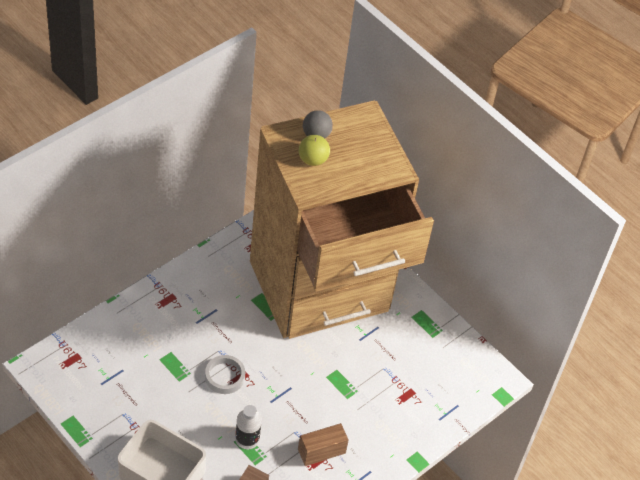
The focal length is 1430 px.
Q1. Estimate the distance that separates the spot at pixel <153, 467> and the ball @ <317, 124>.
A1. ~0.85 m.

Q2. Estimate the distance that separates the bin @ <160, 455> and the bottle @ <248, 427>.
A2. ~0.22 m.

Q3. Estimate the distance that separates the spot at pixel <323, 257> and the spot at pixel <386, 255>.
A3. ~0.16 m.

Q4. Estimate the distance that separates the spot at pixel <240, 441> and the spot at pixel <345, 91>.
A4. ~0.94 m.

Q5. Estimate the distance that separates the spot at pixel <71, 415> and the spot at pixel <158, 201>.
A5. ~0.79 m.

